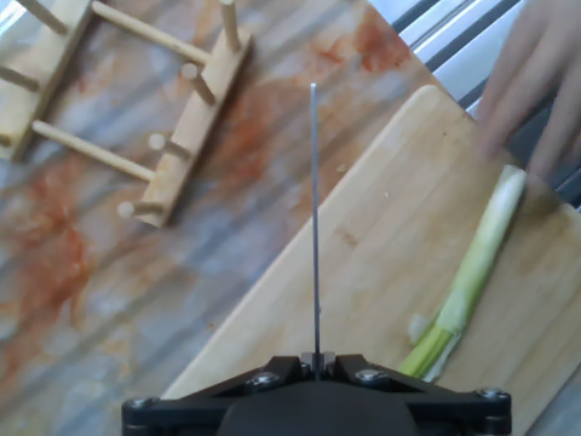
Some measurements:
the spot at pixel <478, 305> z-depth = 41.4cm.
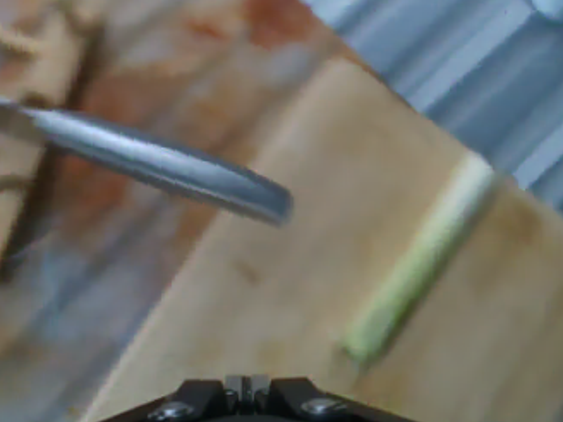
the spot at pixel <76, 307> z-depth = 42.0cm.
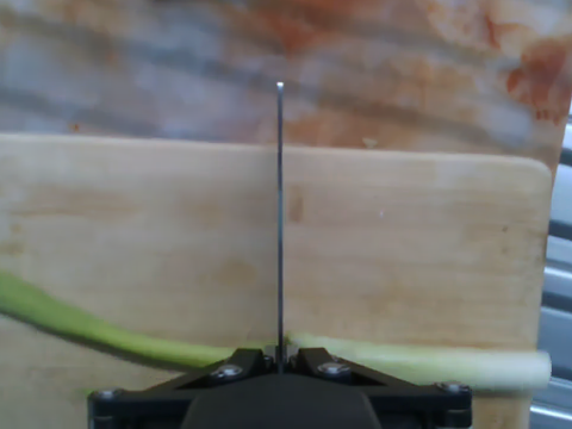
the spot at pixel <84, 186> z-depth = 26.8cm.
